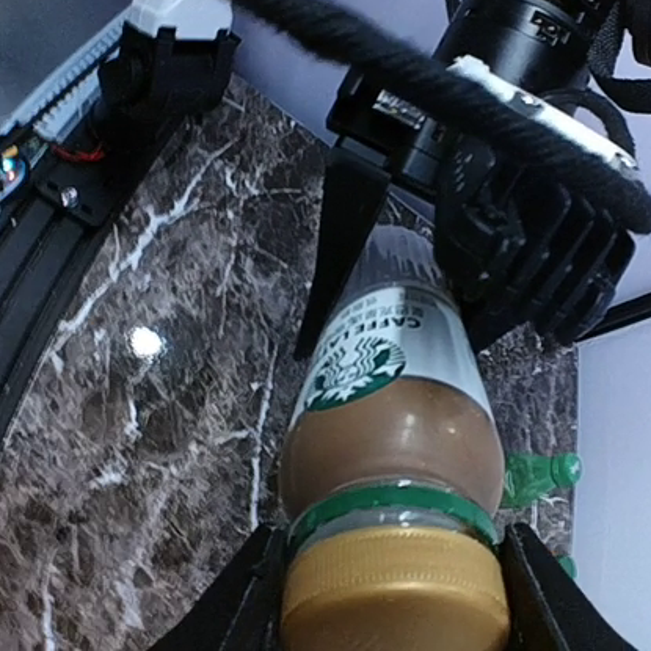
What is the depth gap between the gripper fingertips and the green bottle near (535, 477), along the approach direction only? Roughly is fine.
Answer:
Close to 11 inches.
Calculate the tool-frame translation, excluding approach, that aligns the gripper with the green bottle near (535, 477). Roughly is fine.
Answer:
Move 5 inches to the right and 12 inches down.
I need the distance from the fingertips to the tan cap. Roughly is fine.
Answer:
approx 1 inch
